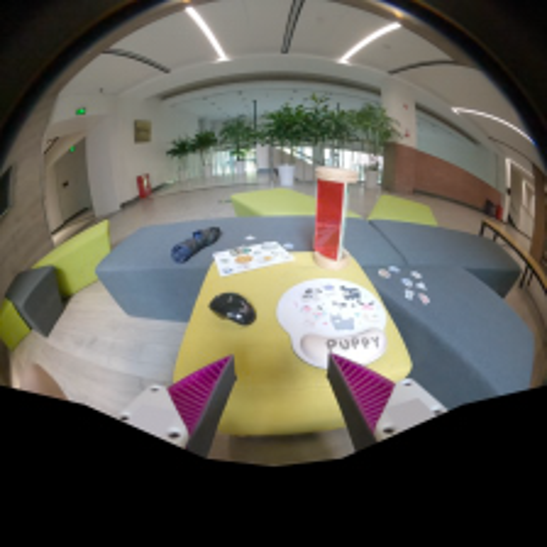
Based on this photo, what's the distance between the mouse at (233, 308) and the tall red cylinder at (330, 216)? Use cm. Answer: about 31.3 cm
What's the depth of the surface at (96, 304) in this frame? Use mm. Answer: about 1061 mm
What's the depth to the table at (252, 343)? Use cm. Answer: about 35.7 cm
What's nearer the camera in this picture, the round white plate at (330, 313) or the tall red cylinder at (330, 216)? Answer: the round white plate
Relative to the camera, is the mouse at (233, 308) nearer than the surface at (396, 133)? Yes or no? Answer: yes
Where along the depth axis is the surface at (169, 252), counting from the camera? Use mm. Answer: about 786 mm
